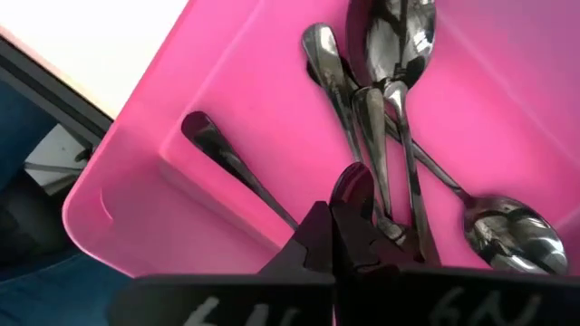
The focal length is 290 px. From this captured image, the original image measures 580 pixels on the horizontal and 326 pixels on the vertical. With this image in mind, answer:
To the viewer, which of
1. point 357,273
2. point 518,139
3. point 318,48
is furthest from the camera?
point 518,139

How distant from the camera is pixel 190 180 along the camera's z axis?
0.18 m

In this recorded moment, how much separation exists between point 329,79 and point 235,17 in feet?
0.19

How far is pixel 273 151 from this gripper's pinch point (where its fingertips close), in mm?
73

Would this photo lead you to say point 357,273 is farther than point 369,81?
No

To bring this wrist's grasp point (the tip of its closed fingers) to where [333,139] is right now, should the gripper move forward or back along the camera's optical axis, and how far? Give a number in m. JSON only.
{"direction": "forward", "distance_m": 0.062}

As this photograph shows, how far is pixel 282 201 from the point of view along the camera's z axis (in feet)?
0.60

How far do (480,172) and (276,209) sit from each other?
0.13 m

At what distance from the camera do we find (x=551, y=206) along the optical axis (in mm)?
190

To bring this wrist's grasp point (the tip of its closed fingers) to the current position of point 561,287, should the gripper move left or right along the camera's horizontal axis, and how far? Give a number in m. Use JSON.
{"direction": "right", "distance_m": 0.021}

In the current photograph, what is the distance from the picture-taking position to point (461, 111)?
0.17m

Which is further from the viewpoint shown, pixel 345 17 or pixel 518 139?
pixel 518 139

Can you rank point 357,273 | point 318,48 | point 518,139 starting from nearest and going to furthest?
1. point 357,273
2. point 318,48
3. point 518,139

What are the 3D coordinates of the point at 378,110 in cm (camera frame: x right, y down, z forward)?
(4.5, -2.8, 15.3)

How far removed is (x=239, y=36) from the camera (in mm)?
154

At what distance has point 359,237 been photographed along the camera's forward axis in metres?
0.07

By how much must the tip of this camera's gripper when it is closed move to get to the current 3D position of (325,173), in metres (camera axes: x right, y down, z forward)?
(0.010, -0.013, 0.069)

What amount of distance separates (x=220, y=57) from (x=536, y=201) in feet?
0.71

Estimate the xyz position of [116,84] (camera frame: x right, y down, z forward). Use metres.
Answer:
(-0.098, -0.044, 0.163)

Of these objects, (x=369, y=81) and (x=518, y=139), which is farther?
(x=518, y=139)

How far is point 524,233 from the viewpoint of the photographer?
6.81 inches

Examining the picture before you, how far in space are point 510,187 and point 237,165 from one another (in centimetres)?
17.2

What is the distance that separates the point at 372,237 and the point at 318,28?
11.4cm

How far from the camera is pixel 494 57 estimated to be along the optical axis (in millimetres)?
160

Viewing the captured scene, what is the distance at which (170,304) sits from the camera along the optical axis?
0.04 metres

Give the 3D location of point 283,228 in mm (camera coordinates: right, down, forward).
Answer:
(-6, 41, 187)
